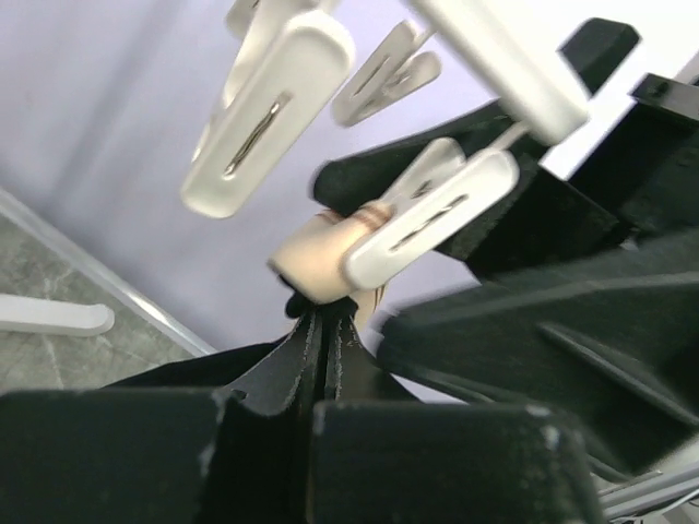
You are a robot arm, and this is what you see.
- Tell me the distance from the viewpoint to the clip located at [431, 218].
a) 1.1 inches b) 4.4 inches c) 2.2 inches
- b)
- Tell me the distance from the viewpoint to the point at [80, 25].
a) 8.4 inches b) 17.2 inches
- b)
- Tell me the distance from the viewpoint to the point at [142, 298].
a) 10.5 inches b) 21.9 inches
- b)
